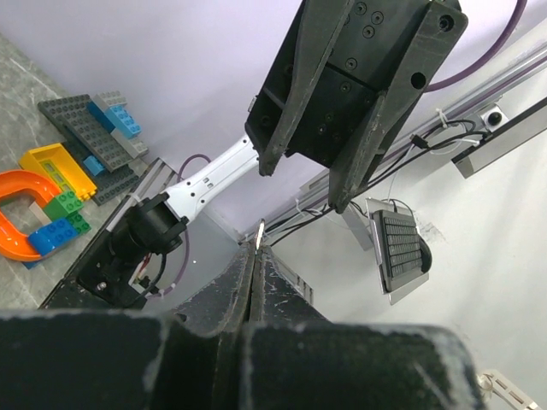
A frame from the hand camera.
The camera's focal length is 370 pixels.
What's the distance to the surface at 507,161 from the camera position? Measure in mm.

That's 947 millimeters.

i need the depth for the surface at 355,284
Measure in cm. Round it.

Approximately 125 centimeters.

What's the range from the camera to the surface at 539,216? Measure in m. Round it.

It's roughly 1.04 meters from the lens.

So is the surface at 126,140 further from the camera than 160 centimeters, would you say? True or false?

False.

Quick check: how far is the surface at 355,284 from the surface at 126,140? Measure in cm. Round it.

88 centimeters or so.

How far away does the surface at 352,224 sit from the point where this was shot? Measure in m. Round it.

It's roughly 0.87 meters from the lens.

